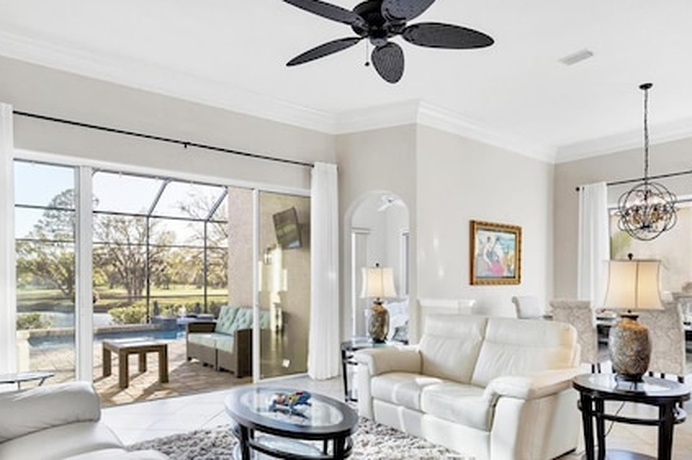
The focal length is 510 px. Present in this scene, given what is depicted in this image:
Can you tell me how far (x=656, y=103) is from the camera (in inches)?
225

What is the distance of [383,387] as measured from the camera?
391cm

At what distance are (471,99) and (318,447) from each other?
402 centimetres

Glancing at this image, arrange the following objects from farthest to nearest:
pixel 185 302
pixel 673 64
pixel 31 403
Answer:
1. pixel 185 302
2. pixel 673 64
3. pixel 31 403

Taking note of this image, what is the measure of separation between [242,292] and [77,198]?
104 inches

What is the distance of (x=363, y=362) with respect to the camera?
13.7ft

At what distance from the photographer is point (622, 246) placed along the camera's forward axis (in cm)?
712

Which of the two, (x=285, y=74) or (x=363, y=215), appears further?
(x=363, y=215)

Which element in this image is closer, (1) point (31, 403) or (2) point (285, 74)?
(1) point (31, 403)

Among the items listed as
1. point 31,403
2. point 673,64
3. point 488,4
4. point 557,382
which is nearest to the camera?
point 31,403

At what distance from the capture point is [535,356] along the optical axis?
141 inches

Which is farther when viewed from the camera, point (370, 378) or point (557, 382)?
point (370, 378)

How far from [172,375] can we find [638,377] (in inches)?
199

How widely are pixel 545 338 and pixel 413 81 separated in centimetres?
284

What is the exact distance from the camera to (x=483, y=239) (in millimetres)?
6502

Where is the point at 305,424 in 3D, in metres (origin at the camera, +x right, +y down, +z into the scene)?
(-0.22, 1.05, 2.70)

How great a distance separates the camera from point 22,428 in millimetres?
2527

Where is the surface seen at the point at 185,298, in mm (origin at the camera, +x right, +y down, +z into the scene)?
(-2441, 1062, 7815)

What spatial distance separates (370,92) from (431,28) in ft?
9.63

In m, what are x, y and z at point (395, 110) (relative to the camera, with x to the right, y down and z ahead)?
(0.55, -1.32, 5.87)

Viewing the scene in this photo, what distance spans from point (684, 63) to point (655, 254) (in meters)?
3.05

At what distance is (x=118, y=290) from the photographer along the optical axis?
6862mm

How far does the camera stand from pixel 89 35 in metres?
4.28
